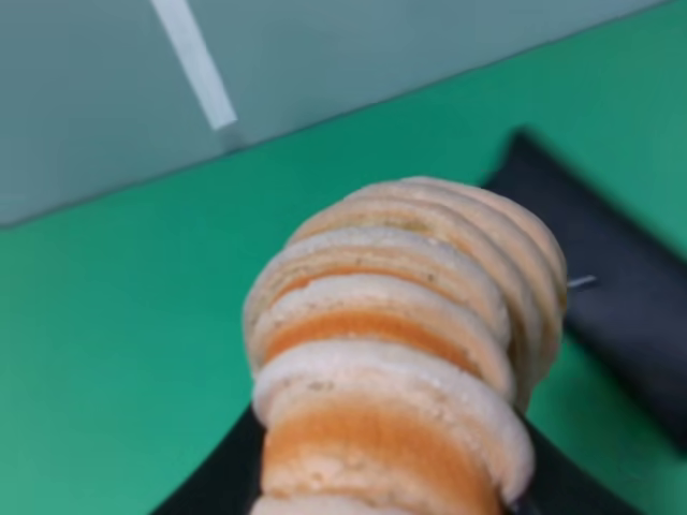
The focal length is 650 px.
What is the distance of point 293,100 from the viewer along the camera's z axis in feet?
1.271

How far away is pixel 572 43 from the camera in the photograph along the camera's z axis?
37.0cm

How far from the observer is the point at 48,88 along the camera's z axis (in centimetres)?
34.7

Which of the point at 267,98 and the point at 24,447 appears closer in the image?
the point at 24,447

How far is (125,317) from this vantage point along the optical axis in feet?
1.028

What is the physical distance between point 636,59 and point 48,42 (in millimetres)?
308

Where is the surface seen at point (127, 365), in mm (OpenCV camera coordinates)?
(-97, 50, 295)

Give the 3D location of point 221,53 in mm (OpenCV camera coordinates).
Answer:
(-65, -108, 354)

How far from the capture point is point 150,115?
37.0 cm

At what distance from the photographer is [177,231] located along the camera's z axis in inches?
13.38

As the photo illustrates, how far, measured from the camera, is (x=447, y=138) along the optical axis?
347 mm

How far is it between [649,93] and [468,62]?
0.332 feet

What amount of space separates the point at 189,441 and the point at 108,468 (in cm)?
3.3

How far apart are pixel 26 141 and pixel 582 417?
0.316m

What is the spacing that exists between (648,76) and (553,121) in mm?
62

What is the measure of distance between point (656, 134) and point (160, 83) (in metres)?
0.259

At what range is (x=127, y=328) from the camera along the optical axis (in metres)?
0.308

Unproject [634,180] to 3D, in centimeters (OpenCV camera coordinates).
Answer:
(13.8, -3.5, 31.1)

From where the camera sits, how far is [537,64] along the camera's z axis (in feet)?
1.203
